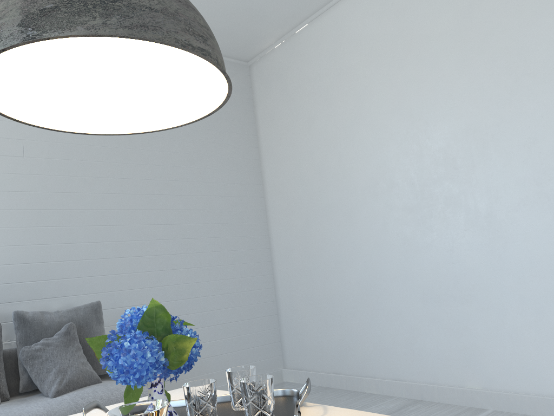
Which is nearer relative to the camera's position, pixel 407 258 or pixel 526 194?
pixel 526 194

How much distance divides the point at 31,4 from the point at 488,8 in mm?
3401

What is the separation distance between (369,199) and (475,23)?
1.61m

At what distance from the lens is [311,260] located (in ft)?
16.1

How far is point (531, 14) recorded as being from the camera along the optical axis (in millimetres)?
3232

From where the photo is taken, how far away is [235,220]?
522cm

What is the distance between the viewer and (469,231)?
11.7 ft

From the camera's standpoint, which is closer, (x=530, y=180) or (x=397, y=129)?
(x=530, y=180)

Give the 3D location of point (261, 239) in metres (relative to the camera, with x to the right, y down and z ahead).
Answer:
(-0.17, 0.26, 5.40)

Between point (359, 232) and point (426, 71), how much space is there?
1.49 m

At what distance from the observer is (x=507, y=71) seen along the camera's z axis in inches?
132

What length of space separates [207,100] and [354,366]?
3658 mm

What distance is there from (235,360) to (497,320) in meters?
2.60

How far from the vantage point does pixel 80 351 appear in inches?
133

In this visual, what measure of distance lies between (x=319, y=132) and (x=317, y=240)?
1.09 meters

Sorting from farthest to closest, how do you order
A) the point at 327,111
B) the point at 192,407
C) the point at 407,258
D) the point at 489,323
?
the point at 327,111, the point at 407,258, the point at 489,323, the point at 192,407

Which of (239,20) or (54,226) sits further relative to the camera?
(239,20)

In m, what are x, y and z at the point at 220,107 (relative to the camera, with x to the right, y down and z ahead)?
(-0.16, -0.31, 1.35)

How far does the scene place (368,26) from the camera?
432 centimetres

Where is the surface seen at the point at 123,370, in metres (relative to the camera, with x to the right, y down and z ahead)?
(-0.33, 0.33, 1.04)

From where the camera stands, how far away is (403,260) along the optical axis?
13.3 ft

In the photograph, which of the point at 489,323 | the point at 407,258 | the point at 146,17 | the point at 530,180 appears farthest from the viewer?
the point at 407,258

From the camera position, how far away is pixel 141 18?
3.15 feet
